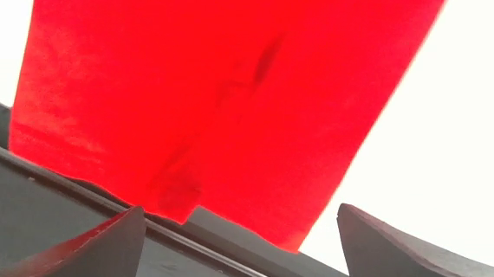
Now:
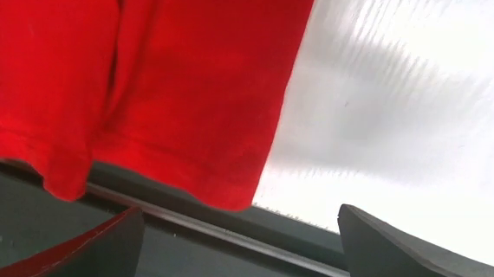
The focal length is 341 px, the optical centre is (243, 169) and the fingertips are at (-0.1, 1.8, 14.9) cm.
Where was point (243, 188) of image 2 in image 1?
[300, 233]
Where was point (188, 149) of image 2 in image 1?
[263, 196]
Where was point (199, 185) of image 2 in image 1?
[268, 229]
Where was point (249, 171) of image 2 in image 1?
[307, 219]
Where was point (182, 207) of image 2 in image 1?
[229, 249]
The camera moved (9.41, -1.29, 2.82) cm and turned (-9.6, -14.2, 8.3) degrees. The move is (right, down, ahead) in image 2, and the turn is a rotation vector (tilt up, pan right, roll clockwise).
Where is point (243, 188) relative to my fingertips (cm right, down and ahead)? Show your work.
In image 1: (300, 233)
Lens distortion: small
Without the rotation = (300, 233) rotated by (9.6, 14.2, -8.3) degrees = (396, 162)
Parallax in x = 396 - 243 = 153 px
Pixels from centre = 396 - 243 = 153 px
Depth = (focal length * move right - pixels from centre * move ahead) / parallax = (341 * 9.41 - 153 * 2.82) / 153 = (3208.81 - 431.46) / 153 = 2777.35 / 153 = 18.2 cm
Right of the camera = (x - centre x) * depth / focal length = (243 - 243) * 18.2 / 341 = 0.0 cm
Down from the camera = (y - centre y) * depth / focal length = (188 - 169) * 18.2 / 341 = 1.0 cm
Offset = (right, down, depth) - fingertips = (0.0, 1.0, 18.2) - (-0.1, 1.8, 14.9) = (0.1, -0.8, 3.3) cm
Would the fingertips close on that exact spot? no
